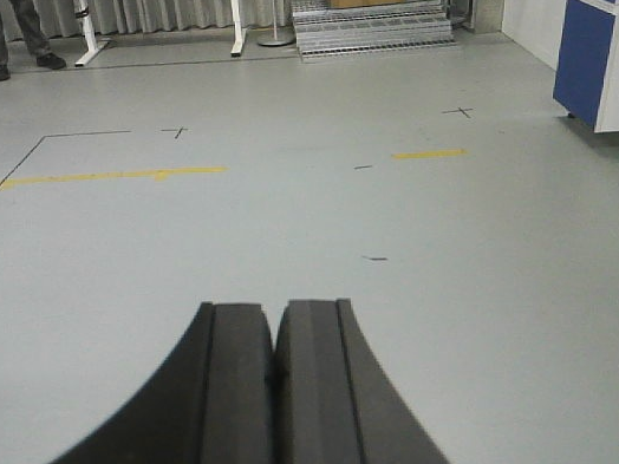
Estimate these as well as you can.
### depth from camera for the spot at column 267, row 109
approx. 2.79 m

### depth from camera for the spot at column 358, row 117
approx. 2.64 m

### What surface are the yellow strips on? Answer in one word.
Floor

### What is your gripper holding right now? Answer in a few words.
Nothing

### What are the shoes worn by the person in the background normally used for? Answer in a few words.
Protecting the feet while walking

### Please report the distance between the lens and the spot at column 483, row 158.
approx. 2.22 m

